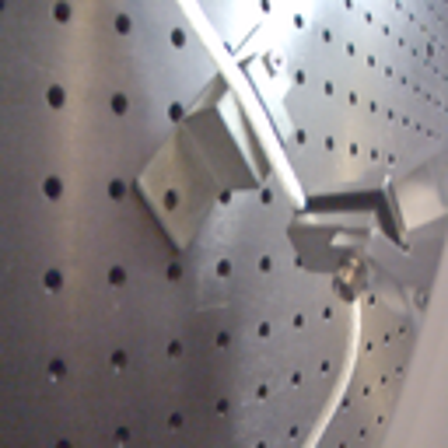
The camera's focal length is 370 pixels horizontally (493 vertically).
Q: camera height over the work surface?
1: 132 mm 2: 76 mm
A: 1
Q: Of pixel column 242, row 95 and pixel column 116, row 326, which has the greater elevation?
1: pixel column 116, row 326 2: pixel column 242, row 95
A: 2
